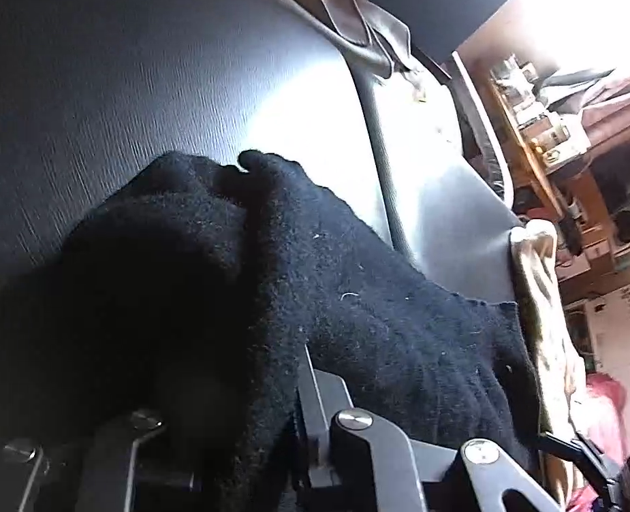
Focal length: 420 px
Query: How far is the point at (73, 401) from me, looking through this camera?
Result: roughly 12.0 cm
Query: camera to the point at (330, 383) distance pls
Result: roughly 10.3 cm
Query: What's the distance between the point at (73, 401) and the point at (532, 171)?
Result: roughly 139.8 cm
